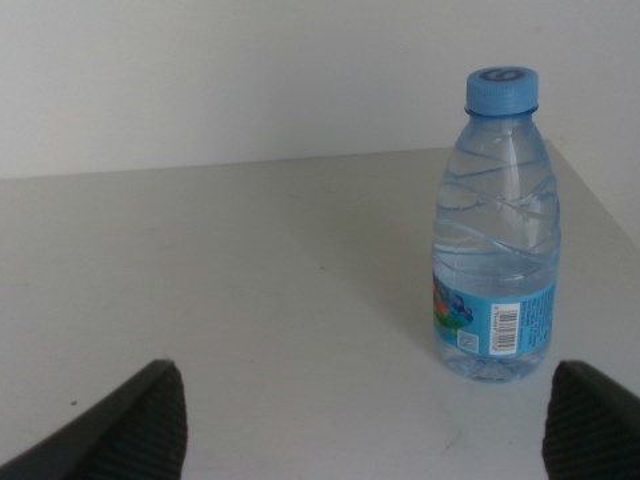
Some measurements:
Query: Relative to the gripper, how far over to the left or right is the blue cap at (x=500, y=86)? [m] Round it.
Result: right 0.07 m
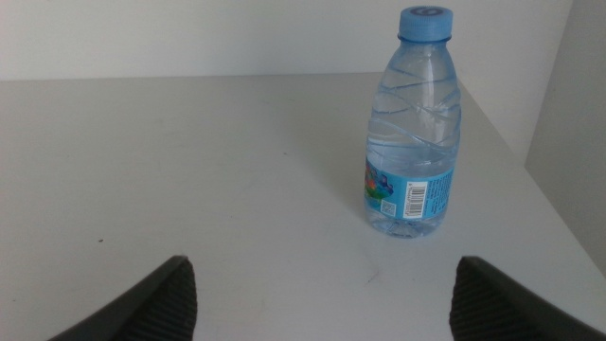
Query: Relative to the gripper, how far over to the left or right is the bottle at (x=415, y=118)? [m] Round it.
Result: right 0.07 m
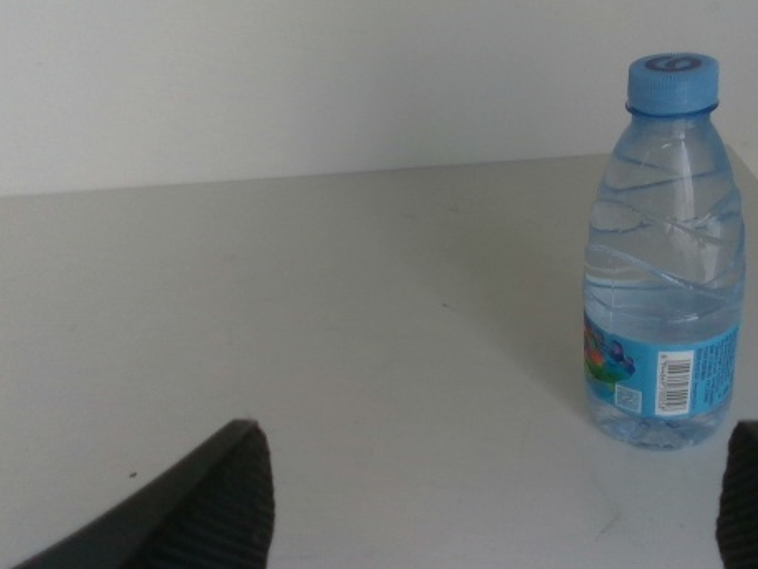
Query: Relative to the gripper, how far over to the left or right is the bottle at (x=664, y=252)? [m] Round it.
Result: right 0.07 m
